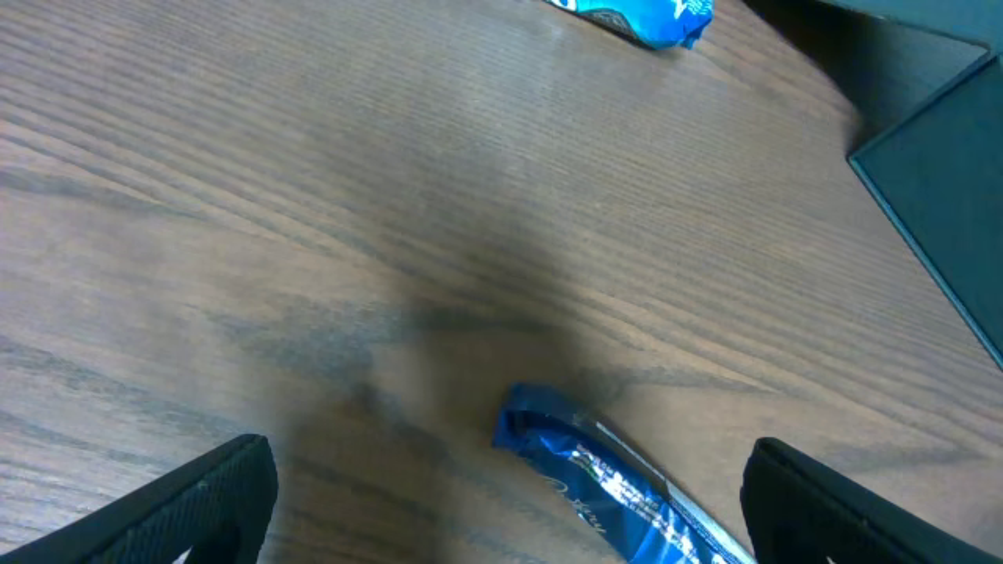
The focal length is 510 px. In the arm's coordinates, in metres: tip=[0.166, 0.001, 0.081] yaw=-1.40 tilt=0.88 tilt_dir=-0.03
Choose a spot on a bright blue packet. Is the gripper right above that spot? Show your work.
Bright blue packet: at (660, 22)
Going straight down, the gripper lands at: (436, 478)
Gap right in the image ≈ 0.104 m
Gap up in the image ≈ 0.231 m
Image right, in the arm's axes = (cos(yaw), sin(yaw)) = (cos(-1.40), sin(-1.40)) = (0.170, -0.985)
Image up, in the arm's axes = (-sin(yaw), cos(yaw)) = (0.985, 0.170)
Move = gap right · image right + gap up · image up = 0.104 · (0.170, -0.985) + 0.231 · (0.985, 0.170) = (0.245, -0.063) m
Goal = tip + move = (0.166, 0.001) + (0.245, -0.063) = (0.411, -0.062) m
Distance to move = √(0.245² + (-0.063)²) = 0.253 m
Lined up (within 0.02 m)? 0.253 ≥ 0.02, so no
